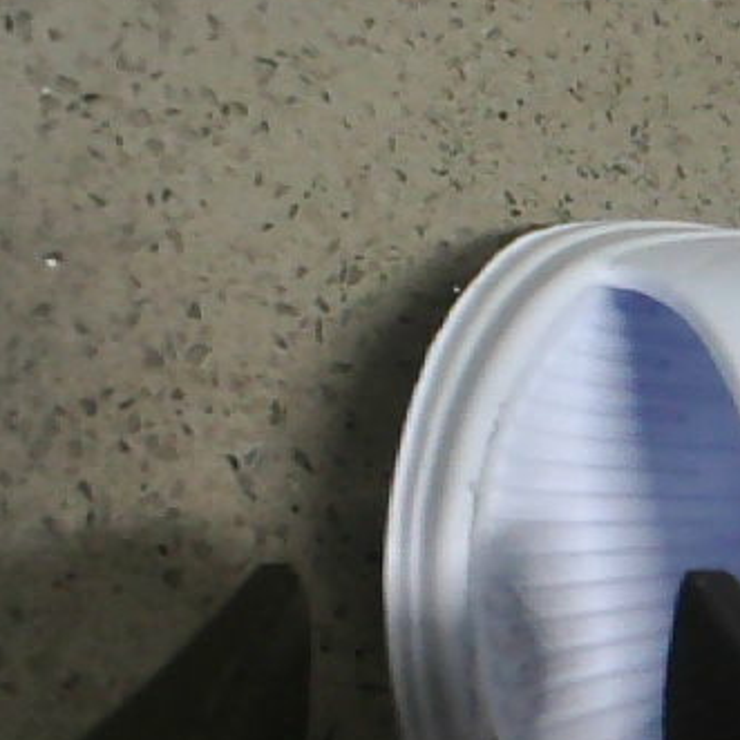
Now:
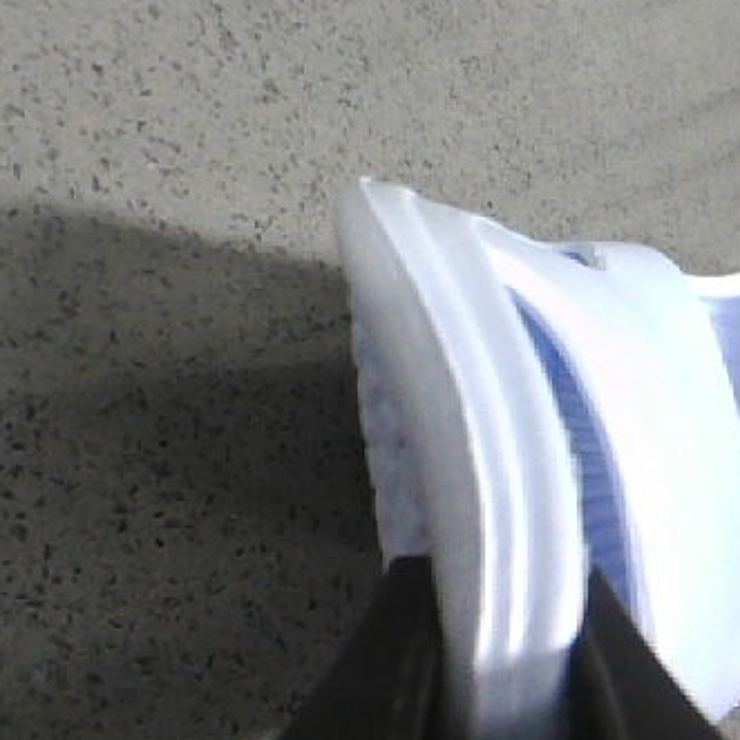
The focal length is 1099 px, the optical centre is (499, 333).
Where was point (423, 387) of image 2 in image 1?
moved
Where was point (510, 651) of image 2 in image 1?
moved
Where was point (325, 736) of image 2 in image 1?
on the gripper
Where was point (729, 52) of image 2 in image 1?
out of view
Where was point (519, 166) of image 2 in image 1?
out of view
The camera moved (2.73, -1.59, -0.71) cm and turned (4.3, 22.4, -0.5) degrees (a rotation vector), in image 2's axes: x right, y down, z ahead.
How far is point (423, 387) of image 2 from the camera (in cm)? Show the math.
Same point in image 1: it moved, so can't triangulate
Depth ≈ 10.7 cm
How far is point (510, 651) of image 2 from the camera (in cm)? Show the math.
Same point in image 1: it moved, so can't triangulate
Depth ≈ 9.4 cm
